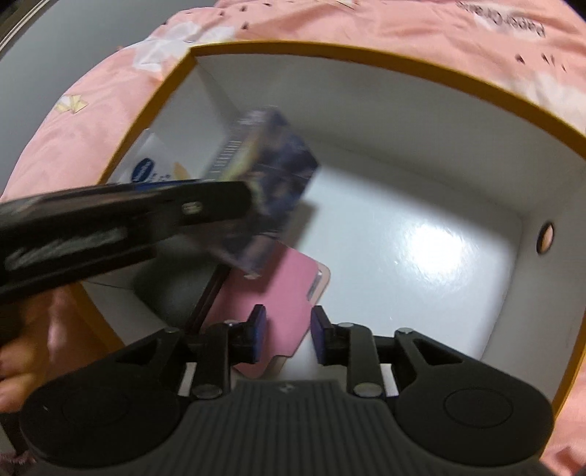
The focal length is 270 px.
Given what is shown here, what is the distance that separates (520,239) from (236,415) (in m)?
0.228

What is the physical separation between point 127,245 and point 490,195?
23.1 centimetres

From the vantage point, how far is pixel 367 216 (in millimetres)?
211

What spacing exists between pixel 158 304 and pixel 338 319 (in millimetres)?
150

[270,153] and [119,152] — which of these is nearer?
[270,153]

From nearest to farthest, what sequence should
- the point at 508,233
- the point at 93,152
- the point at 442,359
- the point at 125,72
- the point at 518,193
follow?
the point at 442,359
the point at 518,193
the point at 508,233
the point at 93,152
the point at 125,72

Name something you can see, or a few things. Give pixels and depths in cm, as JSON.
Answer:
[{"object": "pink case", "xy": [271, 297], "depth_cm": 19.9}]

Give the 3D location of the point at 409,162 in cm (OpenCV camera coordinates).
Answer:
(9.7, -6.7, 19.8)

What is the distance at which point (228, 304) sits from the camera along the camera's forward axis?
0.210 m

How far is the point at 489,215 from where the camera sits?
0.174 m

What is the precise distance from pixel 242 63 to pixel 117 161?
0.121 m

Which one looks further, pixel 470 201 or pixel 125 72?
pixel 125 72

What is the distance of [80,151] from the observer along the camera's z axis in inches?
7.81

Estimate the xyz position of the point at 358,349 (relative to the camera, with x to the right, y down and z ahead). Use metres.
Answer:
(0.022, 0.032, 0.078)

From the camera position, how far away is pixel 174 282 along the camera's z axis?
21.5 cm

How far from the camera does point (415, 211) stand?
199 millimetres

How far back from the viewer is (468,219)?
0.181 metres

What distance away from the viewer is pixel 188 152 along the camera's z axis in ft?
0.759
